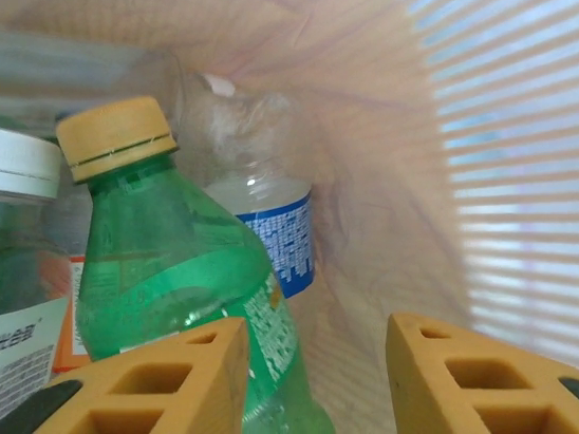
[request] With respect to the ribbed yellow plastic cap at (104, 138), does the green bottle appear down or up in the frame?
[reply] down
[request] Is the ribbed yellow plastic cap at (104, 138) narrow enough to grasp if the fingers open to 3 centimetres?
[reply] yes
[request] Considering only horizontal position, should the green bottle be moved right or left to be centred in the frame?
[reply] right
